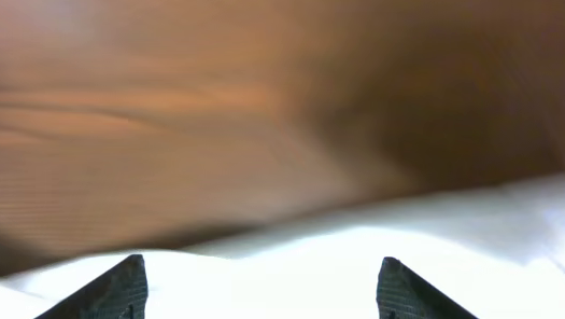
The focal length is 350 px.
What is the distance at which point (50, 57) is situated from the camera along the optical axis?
0.25 m

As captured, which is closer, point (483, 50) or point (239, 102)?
point (483, 50)

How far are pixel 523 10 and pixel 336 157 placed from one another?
0.347ft

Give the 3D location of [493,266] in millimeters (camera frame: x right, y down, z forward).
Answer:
(93, 47, 159)

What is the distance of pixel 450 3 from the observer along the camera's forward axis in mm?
169

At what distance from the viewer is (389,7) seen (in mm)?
177

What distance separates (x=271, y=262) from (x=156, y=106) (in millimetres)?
119

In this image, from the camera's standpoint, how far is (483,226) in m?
0.16

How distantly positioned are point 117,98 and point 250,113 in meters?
0.10

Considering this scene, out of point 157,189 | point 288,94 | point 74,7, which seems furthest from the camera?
point 74,7

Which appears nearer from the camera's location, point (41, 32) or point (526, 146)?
point (526, 146)

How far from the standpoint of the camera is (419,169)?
0.17 metres

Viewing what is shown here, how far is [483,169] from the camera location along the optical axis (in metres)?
0.16

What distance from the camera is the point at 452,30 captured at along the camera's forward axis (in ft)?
0.55

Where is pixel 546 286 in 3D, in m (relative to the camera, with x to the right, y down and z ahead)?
(0.111, 0.053, 0.153)

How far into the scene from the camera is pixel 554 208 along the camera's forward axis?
0.15m

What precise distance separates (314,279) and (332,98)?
9.4 centimetres

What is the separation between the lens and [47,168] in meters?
0.24

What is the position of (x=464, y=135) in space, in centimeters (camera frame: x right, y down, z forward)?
(8.3, -1.1, 16.5)

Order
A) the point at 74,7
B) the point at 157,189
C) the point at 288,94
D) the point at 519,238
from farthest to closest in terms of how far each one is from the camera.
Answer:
the point at 74,7 → the point at 157,189 → the point at 288,94 → the point at 519,238

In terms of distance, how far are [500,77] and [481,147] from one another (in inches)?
1.28

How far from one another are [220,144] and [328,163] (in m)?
0.06
